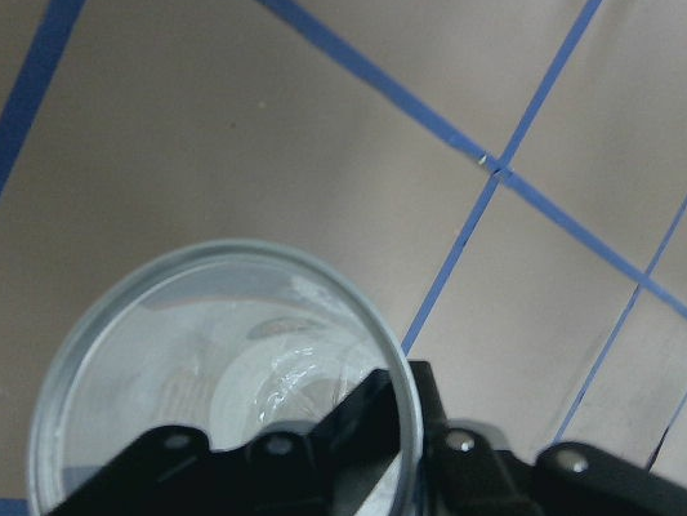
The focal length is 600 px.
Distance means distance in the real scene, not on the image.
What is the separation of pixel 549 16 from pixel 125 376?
29.3cm

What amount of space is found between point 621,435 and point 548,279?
0.908ft

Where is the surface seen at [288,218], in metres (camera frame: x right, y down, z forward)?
(-0.026, -0.019, 0.288)

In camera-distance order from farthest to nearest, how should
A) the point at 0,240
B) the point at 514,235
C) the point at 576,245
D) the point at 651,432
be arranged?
the point at 651,432 → the point at 576,245 → the point at 514,235 → the point at 0,240

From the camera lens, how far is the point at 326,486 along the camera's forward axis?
0.335ft

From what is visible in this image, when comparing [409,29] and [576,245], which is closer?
[409,29]

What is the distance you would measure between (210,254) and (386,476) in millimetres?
82

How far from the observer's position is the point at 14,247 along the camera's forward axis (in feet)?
0.735

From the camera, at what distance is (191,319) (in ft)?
0.642

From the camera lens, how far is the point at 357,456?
0.128 m

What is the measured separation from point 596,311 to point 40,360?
1.344 feet

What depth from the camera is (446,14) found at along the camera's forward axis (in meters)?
0.296

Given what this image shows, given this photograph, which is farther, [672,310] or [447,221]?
[672,310]

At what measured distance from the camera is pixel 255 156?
26.6cm

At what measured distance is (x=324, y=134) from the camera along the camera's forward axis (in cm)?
28.2

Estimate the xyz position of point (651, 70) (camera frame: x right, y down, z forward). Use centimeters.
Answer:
(21.2, -12.9, 41.1)

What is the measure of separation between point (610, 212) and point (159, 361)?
36.6cm

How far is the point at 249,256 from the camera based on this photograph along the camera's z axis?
0.630 feet

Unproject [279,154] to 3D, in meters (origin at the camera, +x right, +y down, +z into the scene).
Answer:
(-0.029, -0.047, 0.272)

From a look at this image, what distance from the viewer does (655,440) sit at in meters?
0.671

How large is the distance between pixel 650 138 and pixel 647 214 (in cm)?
6.9

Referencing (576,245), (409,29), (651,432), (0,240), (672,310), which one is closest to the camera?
(0,240)

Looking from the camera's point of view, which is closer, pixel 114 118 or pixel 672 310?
pixel 114 118
